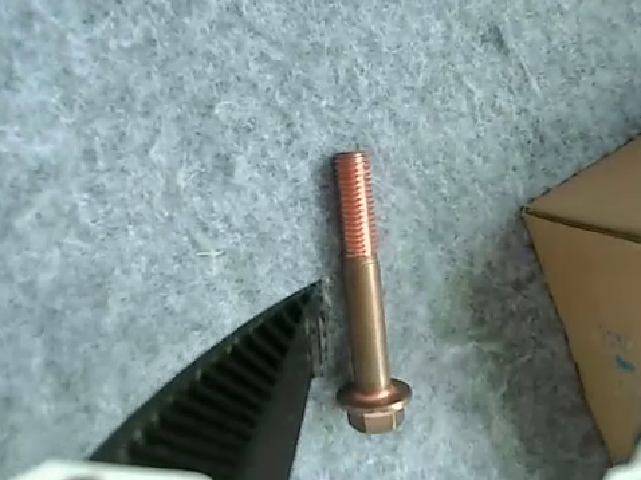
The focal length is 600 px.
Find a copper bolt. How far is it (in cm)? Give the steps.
Location: (376, 398)
Edges: (372, 201), (374, 432)
Size in the image = sqrt((374 - 372)^2 + (432 - 201)^2) = 231 px
True size ≈ 6.1 cm
Depth = focal length * true size / size in the image = 600 * 6.1 / 231 = 15.8 cm
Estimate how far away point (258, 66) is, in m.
0.149
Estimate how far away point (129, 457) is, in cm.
8.1
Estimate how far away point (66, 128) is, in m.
0.135
